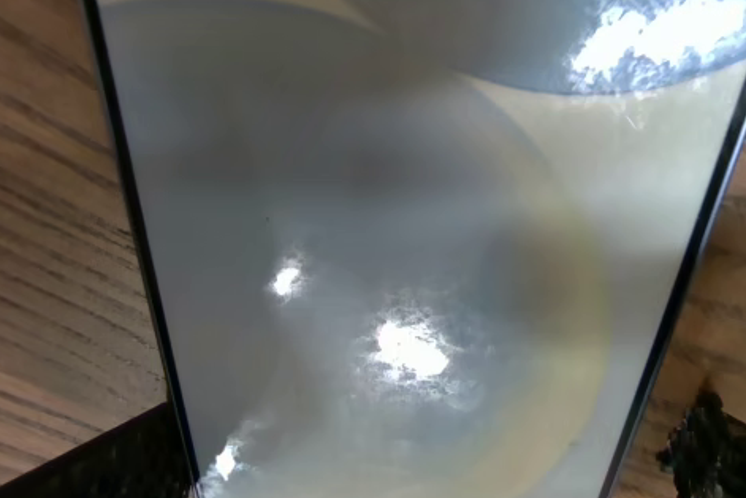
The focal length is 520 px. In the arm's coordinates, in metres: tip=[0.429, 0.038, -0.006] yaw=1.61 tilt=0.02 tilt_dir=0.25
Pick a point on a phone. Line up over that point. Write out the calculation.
Phone: at (430, 140)
Going straight down, the gripper lands at: (441, 432)
Error right in the image ~ -0.002 m
Error up in the image ~ 0.054 m
Image right, in the arm's axes = (cos(yaw), sin(yaw)) = (cos(1.61), sin(1.61)) = (-0.039, 0.999)
Image up, in the arm's axes = (-sin(yaw), cos(yaw)) = (-0.999, -0.039)
Move = error right * image right + error up * image up = -0.002 * (-0.039, 0.999) + 0.054 * (-0.999, -0.039) = (-0.054, -0.004) m
New position = tip + move = (0.429, 0.038) + (-0.054, -0.004) = (0.375, 0.034) m
Distance to move = sqrt((-0.054)**2 + (-0.004)**2) = 0.054 m
Lined up to begin with (within 0.02 m)? 0.054 >= 0.02, so no
